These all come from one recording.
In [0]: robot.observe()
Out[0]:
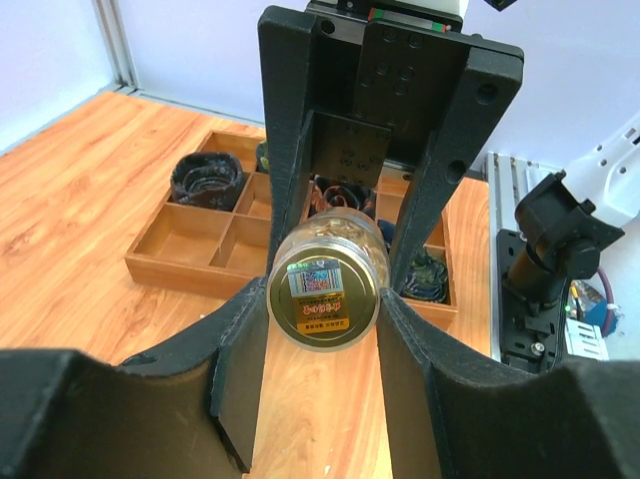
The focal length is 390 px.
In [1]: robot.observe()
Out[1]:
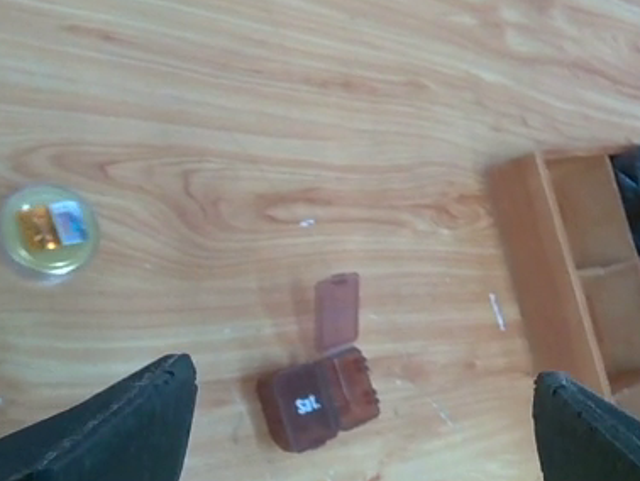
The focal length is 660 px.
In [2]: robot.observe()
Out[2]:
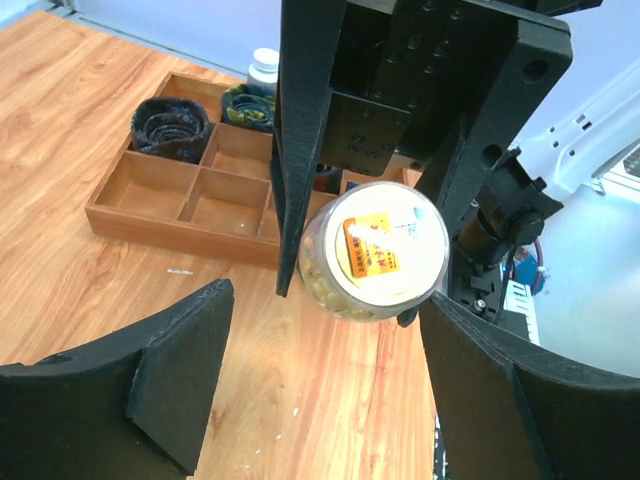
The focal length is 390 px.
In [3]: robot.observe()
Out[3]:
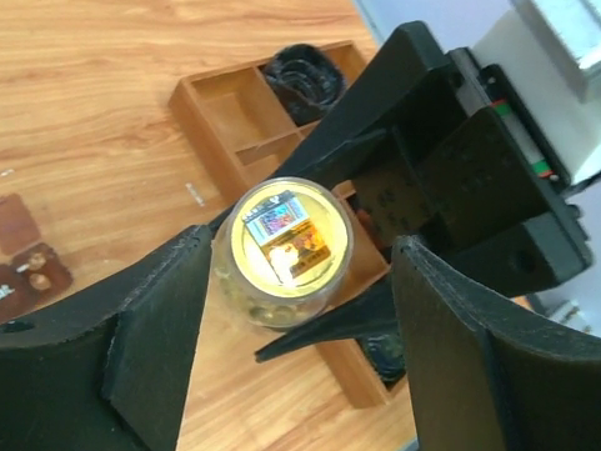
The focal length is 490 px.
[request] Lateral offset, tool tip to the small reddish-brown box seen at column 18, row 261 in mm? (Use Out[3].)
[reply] left: 204
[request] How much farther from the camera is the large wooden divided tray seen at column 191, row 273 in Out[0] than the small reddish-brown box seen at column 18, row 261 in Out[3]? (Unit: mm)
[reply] 57
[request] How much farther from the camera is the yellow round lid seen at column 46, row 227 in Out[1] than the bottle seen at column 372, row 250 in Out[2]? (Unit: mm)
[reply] 156
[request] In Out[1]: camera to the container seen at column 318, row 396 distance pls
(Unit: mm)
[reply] 323
